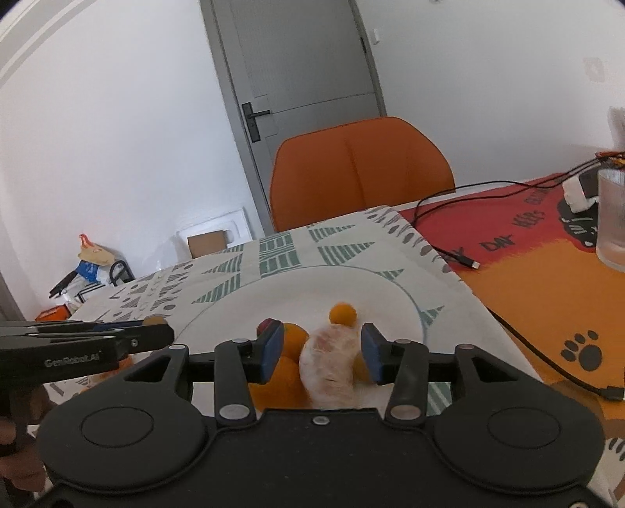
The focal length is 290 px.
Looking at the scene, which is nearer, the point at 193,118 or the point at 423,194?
the point at 423,194

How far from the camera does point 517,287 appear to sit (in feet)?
0.791

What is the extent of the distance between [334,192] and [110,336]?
2.157 feet

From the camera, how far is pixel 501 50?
531 mm

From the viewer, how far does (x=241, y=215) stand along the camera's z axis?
5.435 ft

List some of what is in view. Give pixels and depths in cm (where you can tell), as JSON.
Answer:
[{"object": "oranges", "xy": [289, 344]}, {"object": "red-orange mat", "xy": [547, 281], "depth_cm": 23.1}, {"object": "plate", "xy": [391, 297], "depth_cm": 22.3}, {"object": "black cable", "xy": [466, 261]}]

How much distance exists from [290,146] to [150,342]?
2.132ft

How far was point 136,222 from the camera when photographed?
1585 millimetres

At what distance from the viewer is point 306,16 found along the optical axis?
1.240 meters

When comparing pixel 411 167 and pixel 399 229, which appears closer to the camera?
pixel 399 229

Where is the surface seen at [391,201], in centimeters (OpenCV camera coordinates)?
(18.4, -15.1, 74.2)

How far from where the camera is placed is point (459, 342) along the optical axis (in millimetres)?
197

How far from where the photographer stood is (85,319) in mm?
408

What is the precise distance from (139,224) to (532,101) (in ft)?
6.632

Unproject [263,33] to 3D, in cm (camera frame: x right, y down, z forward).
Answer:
(-32.6, -126.5, 125.3)

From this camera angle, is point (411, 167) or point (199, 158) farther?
point (199, 158)

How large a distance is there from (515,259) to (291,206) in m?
0.515

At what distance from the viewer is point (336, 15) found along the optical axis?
125.8cm
